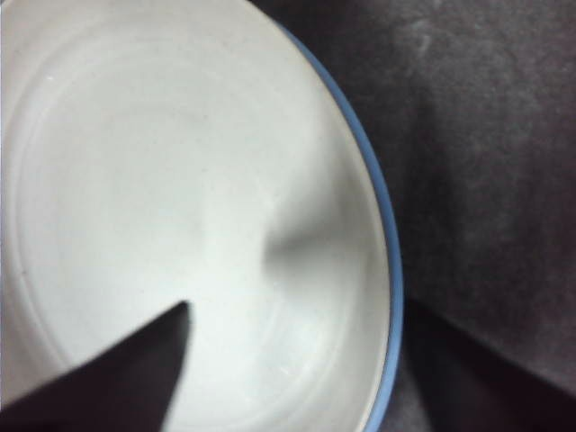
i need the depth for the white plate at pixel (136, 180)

It's about 168 millimetres away.

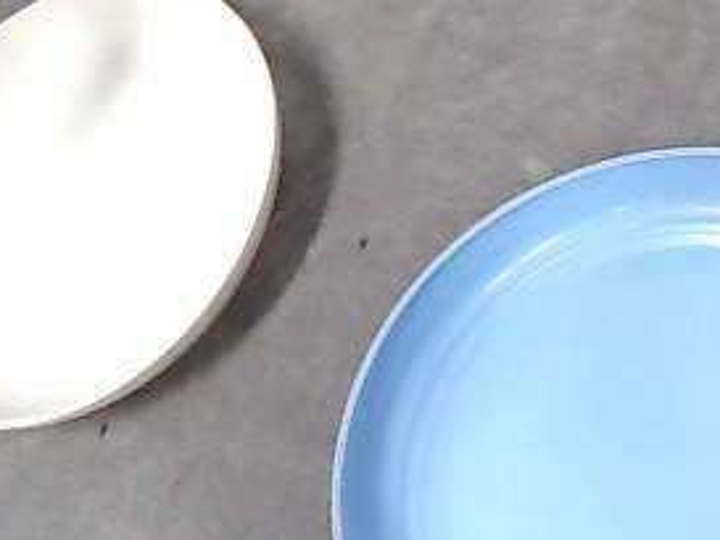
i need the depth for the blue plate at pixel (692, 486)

It's about 341 millimetres away.

